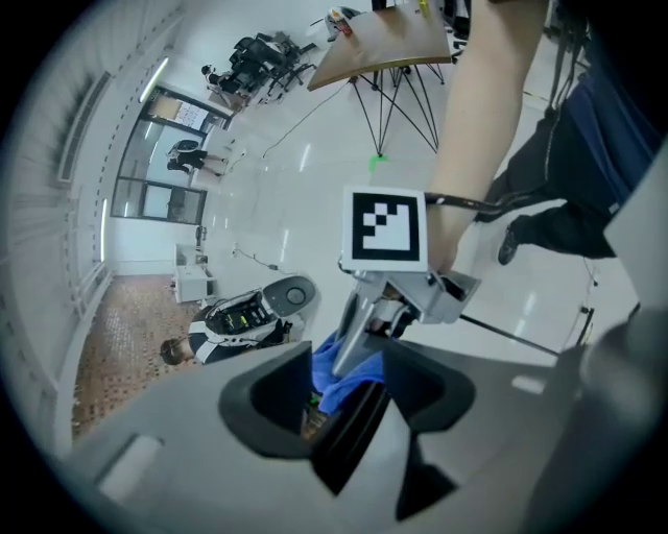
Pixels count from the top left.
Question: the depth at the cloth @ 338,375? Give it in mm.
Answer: 149 mm

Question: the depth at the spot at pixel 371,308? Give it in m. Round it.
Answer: 0.13 m

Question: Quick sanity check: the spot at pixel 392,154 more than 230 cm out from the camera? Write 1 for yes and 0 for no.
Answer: 0

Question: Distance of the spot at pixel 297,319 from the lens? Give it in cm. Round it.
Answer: 137 cm

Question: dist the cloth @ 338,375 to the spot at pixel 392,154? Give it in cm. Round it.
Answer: 132 cm

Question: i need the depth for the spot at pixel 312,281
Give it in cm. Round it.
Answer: 137 cm

